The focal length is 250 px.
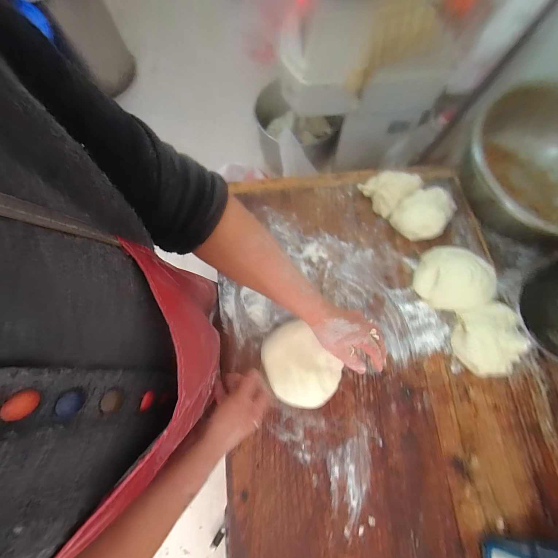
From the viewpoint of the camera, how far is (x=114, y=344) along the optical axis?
6.30 inches

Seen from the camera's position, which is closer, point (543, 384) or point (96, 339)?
point (96, 339)

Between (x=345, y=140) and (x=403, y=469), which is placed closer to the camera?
(x=403, y=469)

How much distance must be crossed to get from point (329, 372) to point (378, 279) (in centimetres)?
21.8

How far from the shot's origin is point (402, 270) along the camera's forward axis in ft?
1.71

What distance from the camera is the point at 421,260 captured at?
0.51 m

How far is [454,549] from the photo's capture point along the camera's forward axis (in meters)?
0.41

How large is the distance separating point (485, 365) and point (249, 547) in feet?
1.66

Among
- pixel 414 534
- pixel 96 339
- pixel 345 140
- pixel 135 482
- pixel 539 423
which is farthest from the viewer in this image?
pixel 345 140

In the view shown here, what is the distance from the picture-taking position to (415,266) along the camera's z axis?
0.52 meters

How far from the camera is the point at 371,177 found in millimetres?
547

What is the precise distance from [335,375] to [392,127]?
3.221 ft

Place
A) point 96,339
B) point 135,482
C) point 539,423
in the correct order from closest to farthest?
point 96,339
point 135,482
point 539,423

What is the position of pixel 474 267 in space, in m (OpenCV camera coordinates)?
(0.353, -0.020, 0.447)

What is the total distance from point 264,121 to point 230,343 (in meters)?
1.01

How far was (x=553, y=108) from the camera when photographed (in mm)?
501

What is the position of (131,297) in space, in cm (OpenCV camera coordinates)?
(-10.2, 1.3, 17.1)

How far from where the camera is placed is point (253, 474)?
17.19 inches

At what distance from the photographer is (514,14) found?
643mm

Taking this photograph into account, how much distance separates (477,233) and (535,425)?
0.38 meters

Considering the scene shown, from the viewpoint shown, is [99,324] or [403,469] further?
[403,469]

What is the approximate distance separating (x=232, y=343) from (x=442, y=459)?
1.421 feet

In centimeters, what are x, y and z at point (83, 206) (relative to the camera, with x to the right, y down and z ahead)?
(-12.4, -4.6, 15.7)
